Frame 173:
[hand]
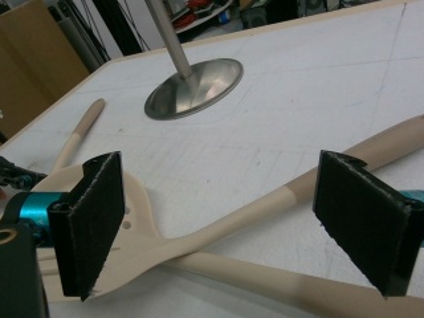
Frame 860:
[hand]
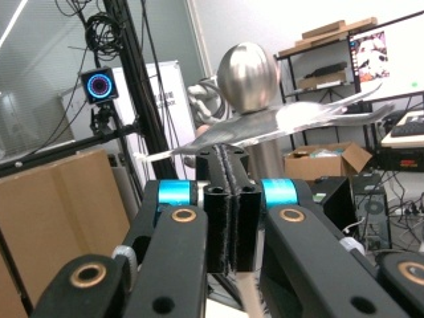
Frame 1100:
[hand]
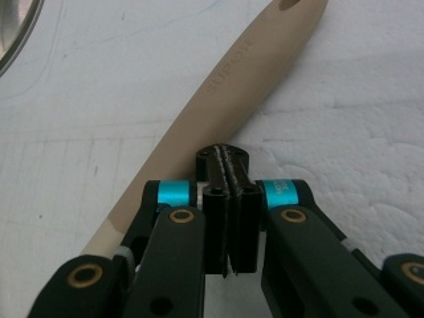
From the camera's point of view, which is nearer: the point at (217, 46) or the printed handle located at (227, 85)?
The printed handle located at (227, 85)
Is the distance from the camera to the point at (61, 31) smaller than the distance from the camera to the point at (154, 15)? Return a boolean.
False
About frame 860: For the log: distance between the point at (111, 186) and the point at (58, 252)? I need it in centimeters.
55.2 cm
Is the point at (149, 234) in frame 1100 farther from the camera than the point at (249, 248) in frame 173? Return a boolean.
False
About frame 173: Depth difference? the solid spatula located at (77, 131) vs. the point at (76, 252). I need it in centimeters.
32.6 cm
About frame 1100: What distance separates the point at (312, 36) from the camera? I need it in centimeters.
11.1 cm
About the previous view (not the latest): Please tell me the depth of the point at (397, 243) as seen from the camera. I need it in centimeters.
167.2 cm
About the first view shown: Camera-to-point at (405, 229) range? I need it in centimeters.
6.5 cm
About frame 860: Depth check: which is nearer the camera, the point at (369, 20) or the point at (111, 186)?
The point at (111, 186)
